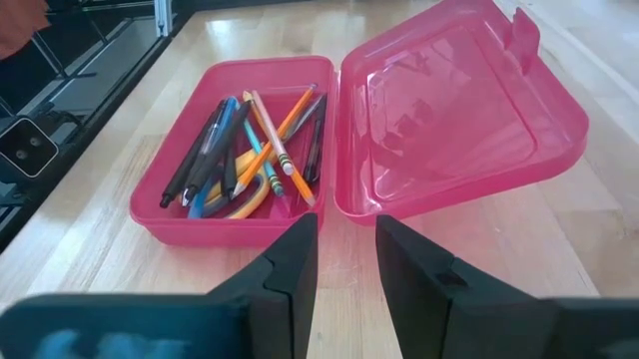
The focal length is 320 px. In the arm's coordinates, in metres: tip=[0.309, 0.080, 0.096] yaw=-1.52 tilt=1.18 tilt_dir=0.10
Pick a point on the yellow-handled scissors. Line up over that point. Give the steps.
Yellow-handled scissors: at (248, 205)
Where the gripper would land: (359, 346)
Gap right in the picture ~ -0.074 m
Gap up in the picture ~ 0.097 m
Picture right, in the arm's axes = (cos(yaw), sin(yaw)) = (cos(-1.52), sin(-1.52)) = (0.051, -0.999)
Picture up, in the arm's axes = (-sin(yaw), cos(yaw)) = (0.999, 0.051)
Move = gap right * picture right + gap up * picture up = -0.074 * (0.051, -0.999) + 0.097 * (0.999, 0.051) = (0.093, 0.079) m
New position = tip + move = (0.309, 0.080) + (0.093, 0.079) = (0.402, 0.159) m
Length of the move = sqrt(0.093**2 + 0.079**2) = 0.122 m
Lined up before the move (within 0.02 m)? 0.122 >= 0.02, so no
